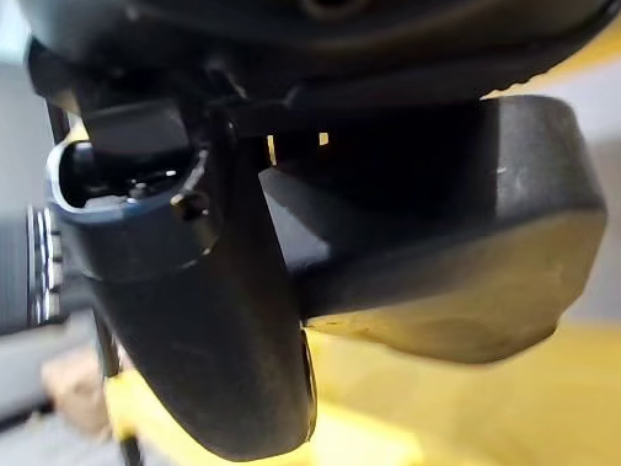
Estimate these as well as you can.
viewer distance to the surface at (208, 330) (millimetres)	68
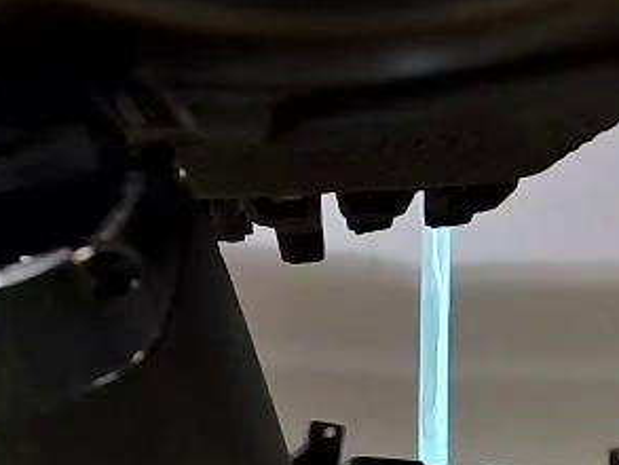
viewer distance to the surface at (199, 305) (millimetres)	60
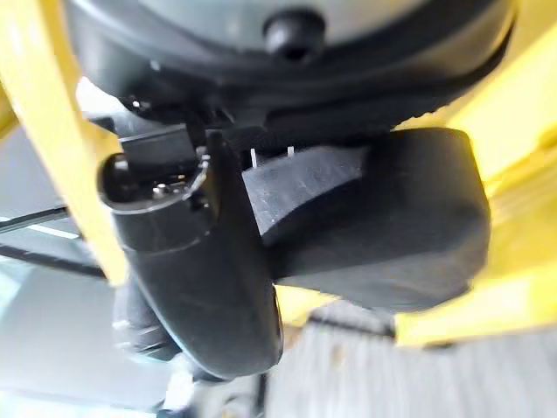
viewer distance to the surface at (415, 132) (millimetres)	81
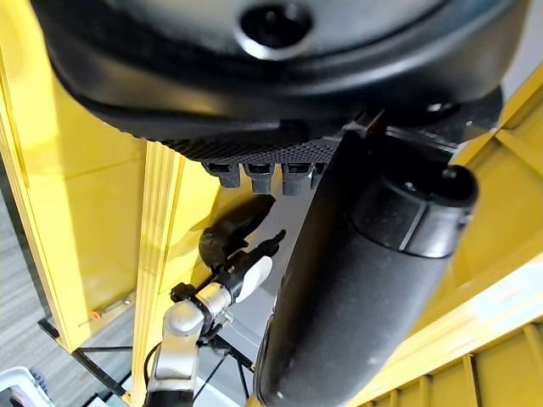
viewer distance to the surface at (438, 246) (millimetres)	61
